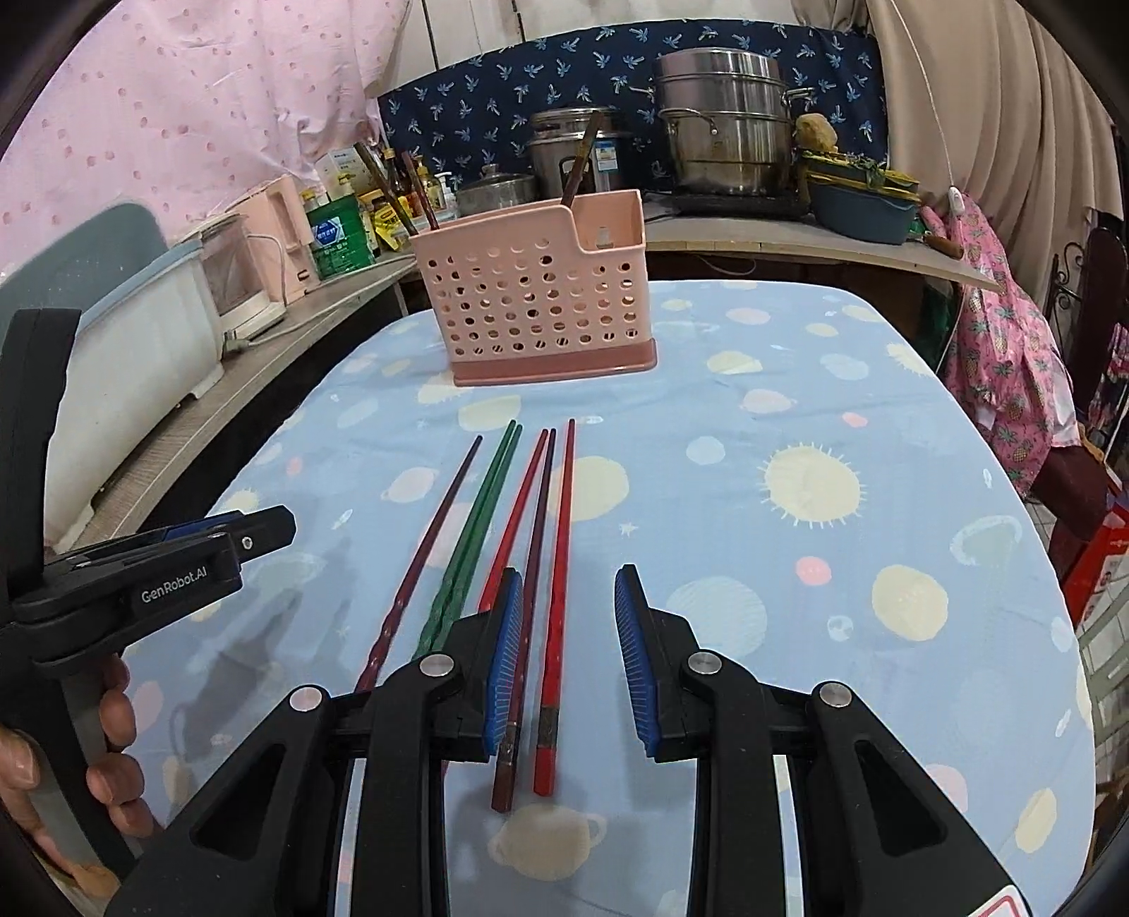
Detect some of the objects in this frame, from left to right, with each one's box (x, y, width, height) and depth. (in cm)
red chopstick: [355, 435, 128, 257], 19.7 cm
pink plastic basket: [413, 190, 244, 195], 32.4 cm
green chopstick: [413, 420, 108, 239], 20.5 cm
green chopstick: [432, 425, 90, 227], 20.9 cm
metal pot lid: [458, 164, 78, 28], 81.1 cm
red chopstick: [478, 429, 71, 184], 21.9 cm
red chopstick: [491, 430, 65, 383], 15.3 cm
silver rice cooker: [527, 107, 105, 92], 73.4 cm
metal pot lid: [530, 106, 93, 36], 71.8 cm
red chopstick: [533, 419, 42, 377], 14.6 cm
dark brown chopstick: [562, 111, 41, 96], 24.5 cm
blue plastic basin: [809, 182, 108, 63], 53.6 cm

